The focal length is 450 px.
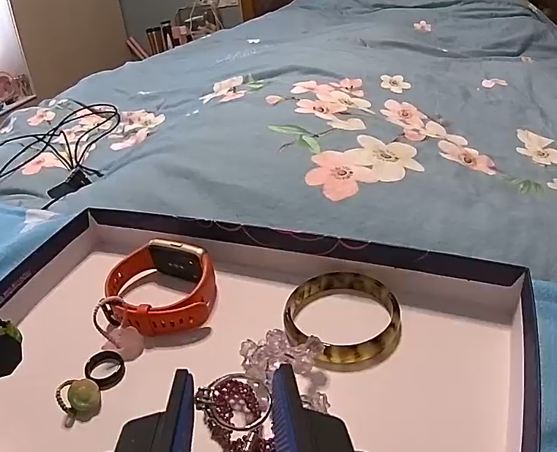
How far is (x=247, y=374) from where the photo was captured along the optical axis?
20.0 cm

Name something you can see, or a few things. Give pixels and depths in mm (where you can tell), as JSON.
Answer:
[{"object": "dark ring", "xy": [105, 368]}, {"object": "amber bangle", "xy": [342, 324]}, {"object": "orange smartwatch", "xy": [166, 289]}, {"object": "shallow box lid", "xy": [517, 352], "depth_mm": 191}]

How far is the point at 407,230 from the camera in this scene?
0.420m

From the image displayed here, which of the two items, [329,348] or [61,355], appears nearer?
[329,348]

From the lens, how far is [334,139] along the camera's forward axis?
54.8 cm

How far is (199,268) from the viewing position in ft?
0.855

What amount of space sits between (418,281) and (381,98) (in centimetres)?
56.8

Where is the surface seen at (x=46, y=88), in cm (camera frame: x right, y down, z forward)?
(-129.4, -81.9, 224.3)

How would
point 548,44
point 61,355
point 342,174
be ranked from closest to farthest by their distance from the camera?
point 61,355 < point 342,174 < point 548,44

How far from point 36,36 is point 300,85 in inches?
82.29

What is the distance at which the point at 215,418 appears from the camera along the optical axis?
0.604 ft

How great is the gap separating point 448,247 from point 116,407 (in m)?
0.316

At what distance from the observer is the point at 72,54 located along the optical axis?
2.352 m

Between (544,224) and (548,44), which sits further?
(548,44)

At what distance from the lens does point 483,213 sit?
1.405ft

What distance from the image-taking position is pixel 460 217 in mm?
423

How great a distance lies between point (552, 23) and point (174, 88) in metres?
1.495

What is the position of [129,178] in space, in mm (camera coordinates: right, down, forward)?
(-187, -62, 545)
